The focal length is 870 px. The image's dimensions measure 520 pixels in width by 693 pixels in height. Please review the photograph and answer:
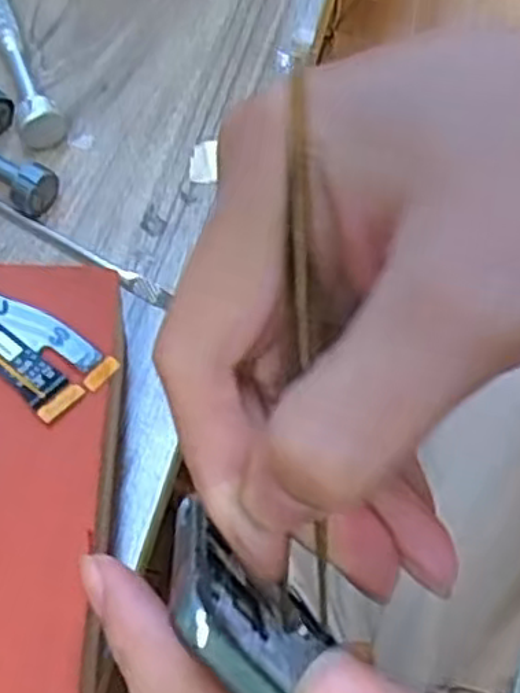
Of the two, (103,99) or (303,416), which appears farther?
(103,99)

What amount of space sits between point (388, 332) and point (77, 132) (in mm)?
223

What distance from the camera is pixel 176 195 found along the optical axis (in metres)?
0.327

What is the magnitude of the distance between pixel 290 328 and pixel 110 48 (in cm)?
23.7

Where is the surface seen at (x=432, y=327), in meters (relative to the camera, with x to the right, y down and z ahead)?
(0.030, -0.003, 0.151)

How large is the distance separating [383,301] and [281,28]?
0.860 ft

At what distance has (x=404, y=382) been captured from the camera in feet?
0.501

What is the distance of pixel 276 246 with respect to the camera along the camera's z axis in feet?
0.534

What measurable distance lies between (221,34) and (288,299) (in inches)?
9.51

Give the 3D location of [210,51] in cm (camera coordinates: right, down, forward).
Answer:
(-2.1, -12.5, 36.6)

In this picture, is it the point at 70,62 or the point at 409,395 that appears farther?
the point at 70,62

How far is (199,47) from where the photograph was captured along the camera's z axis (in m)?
0.367

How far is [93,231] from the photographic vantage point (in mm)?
316

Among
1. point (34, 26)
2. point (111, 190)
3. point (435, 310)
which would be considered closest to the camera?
point (435, 310)

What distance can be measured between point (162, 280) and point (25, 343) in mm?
70

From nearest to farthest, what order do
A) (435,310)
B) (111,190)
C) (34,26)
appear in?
(435,310) < (111,190) < (34,26)

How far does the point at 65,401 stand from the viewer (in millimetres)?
239

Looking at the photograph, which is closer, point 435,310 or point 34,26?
point 435,310

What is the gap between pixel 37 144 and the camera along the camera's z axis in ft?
1.098

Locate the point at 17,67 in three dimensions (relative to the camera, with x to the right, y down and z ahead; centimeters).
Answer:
(-9.7, -11.1, 34.2)

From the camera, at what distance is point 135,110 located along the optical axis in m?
0.345

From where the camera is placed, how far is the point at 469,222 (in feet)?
0.491

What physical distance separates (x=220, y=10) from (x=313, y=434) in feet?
0.903
